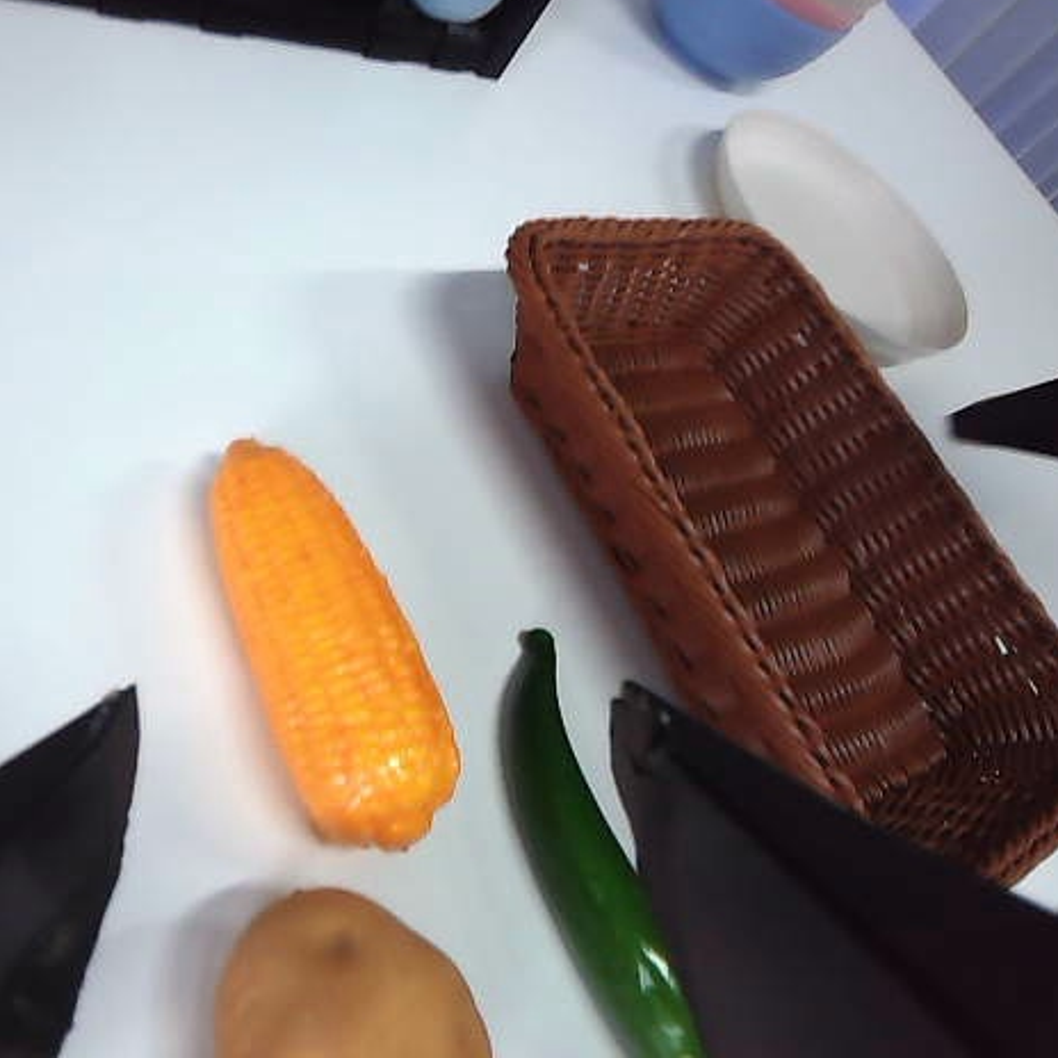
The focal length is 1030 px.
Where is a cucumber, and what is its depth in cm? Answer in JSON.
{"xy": [589, 856], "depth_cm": 31.2}
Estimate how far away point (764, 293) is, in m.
0.469
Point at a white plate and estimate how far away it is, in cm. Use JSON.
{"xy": [840, 224], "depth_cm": 69.7}
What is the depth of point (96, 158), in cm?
42.0
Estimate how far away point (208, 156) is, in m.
0.452
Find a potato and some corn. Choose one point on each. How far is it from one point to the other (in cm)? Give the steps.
Potato: pixel (350, 977), depth ≈ 22.8 cm
Corn: pixel (327, 639), depth ≈ 27.9 cm
Offset across the image ≈ 6.8 cm
Depth offset = 27.9 − 22.8 = 5.1 cm
Total distance = √(offset across the image² + depth offset²) = √(6.8² + 5.1²) = 8.5 cm
